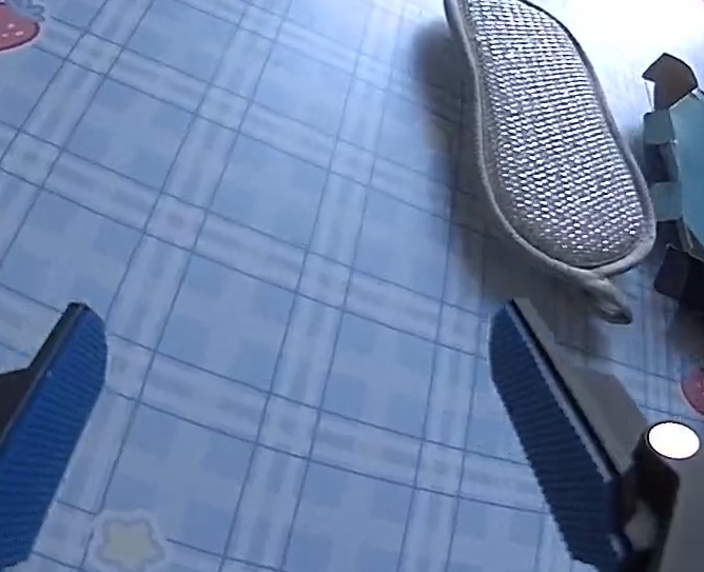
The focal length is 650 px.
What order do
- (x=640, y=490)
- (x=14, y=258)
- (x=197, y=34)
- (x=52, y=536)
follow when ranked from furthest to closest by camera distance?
(x=197, y=34) > (x=14, y=258) > (x=52, y=536) > (x=640, y=490)

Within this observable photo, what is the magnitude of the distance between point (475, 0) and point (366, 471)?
8.71 inches

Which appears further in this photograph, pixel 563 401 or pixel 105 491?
pixel 105 491

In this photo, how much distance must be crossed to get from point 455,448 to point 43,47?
0.20 metres

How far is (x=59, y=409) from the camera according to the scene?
91 mm

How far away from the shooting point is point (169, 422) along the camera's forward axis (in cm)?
17.6

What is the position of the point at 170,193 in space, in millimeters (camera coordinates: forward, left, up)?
(203, 59, 29)

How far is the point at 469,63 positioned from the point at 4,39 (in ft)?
0.63

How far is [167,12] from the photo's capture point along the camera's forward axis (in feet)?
0.76

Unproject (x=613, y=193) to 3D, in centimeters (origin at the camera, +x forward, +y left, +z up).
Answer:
(26.3, -11.4, 3.6)

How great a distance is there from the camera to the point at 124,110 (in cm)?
20.8

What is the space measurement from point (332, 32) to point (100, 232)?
0.458ft

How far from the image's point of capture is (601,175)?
0.27 meters

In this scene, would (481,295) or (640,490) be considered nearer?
(640,490)

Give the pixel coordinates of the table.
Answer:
(92, 105)

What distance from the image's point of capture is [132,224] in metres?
0.19

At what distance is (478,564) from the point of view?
0.20 meters

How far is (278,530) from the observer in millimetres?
177

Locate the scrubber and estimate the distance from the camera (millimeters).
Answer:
(549,132), 265 millimeters
